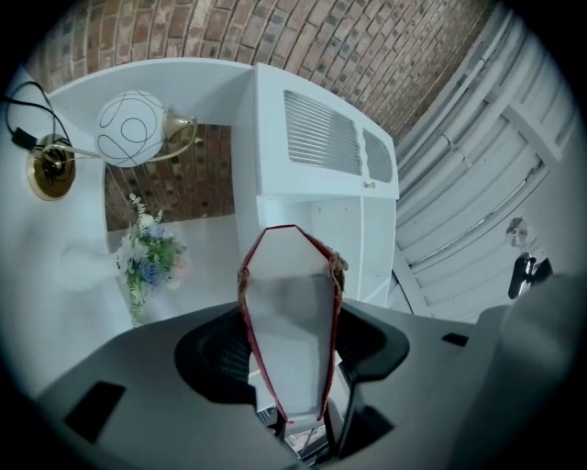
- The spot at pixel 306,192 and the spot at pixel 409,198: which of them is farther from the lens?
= spot at pixel 409,198
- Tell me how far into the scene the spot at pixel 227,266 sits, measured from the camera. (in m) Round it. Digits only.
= 0.84
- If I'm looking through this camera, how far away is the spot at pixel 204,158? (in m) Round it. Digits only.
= 0.59
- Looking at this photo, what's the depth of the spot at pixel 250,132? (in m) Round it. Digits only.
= 0.23
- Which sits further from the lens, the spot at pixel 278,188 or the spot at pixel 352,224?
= spot at pixel 352,224
